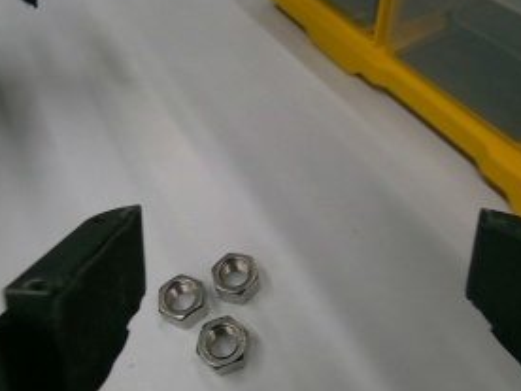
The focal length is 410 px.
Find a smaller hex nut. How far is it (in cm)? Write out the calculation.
Pixel: (223, 342)
Edges: (205, 325), (245, 365)
Apparent size = √((245 − 205)² + (365 − 325)²) = 57 px
Physical size ≈ 2.5 cm
Depth = focal length × physical size ÷ apparent size = 410 × 2.5 ÷ 57 = 18.0 cm
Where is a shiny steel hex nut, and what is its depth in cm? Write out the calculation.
Pixel: (184, 312)
Edges: (183, 276), (183, 327)
Apparent size = 327 − 276 = 51 px
Physical size ≈ 2.3 cm
Depth = focal length × physical size ÷ apparent size = 410 × 2.3 ÷ 51 = 18.5 cm
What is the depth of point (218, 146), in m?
0.263
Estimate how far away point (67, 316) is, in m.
0.066
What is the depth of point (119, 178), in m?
0.252
